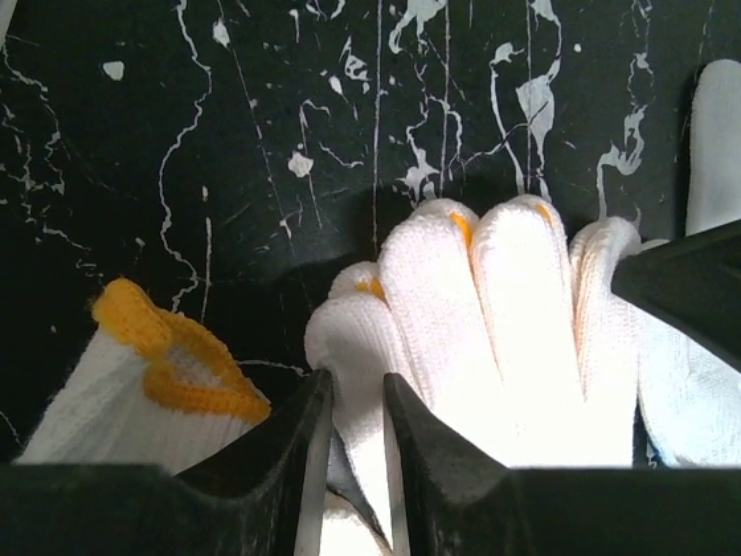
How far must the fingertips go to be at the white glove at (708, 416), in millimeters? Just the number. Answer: 168
